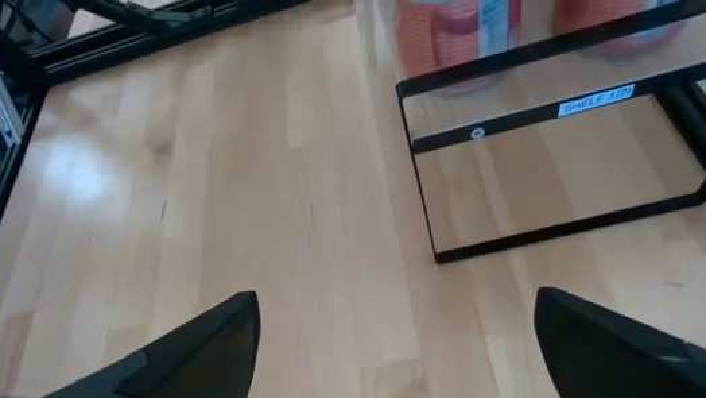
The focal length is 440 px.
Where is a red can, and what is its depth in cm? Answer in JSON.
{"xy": [453, 31], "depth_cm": 20.3}
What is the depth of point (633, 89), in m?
0.217
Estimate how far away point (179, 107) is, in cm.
53.9
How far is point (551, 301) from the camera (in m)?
0.100
